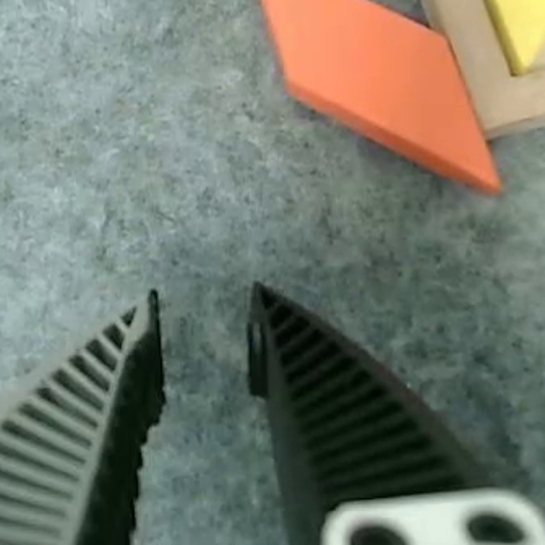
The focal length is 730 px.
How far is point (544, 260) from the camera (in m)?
0.15
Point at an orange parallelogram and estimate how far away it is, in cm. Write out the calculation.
Pixel: (375, 73)
Edges: (346, 125), (401, 15)
Apparent size = √((401 - 346)² + (125 - 15)²) = 123 px
True size ≈ 2.7 cm
Depth = focal length · true size / apparent size = 730 · 2.7 / 123 = 16.0 cm
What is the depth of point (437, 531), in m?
0.07
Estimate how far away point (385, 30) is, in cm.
15.7
